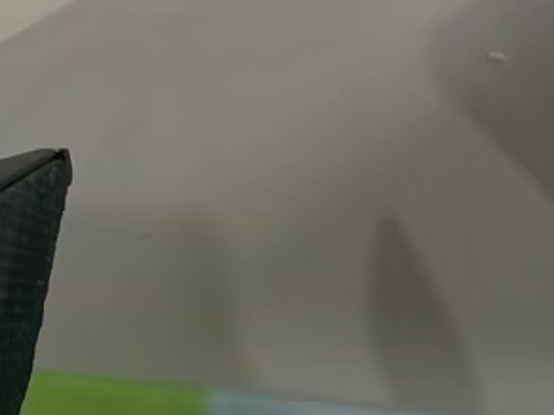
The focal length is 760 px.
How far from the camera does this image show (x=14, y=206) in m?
0.083

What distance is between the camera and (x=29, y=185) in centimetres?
8.8

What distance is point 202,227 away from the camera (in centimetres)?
18.1

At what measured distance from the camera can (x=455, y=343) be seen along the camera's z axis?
161 mm

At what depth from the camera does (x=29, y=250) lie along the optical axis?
88mm

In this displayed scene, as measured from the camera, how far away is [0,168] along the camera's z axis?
0.090 m

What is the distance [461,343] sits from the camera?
0.161 m

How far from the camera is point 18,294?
0.084 m
